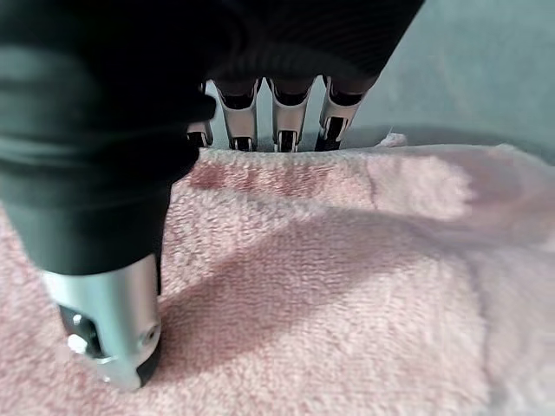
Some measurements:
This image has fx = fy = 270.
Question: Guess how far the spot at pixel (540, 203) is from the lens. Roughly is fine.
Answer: 151 mm.

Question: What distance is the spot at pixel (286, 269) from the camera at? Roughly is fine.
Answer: 104 mm.

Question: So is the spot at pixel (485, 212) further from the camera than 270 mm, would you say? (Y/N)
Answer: N.

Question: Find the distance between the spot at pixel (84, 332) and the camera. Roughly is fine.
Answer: 67 mm.

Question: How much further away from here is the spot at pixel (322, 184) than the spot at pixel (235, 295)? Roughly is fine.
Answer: 24 mm.

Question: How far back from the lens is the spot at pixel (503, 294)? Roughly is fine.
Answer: 124 mm.

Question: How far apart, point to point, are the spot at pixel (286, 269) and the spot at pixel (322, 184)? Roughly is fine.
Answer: 49 mm.

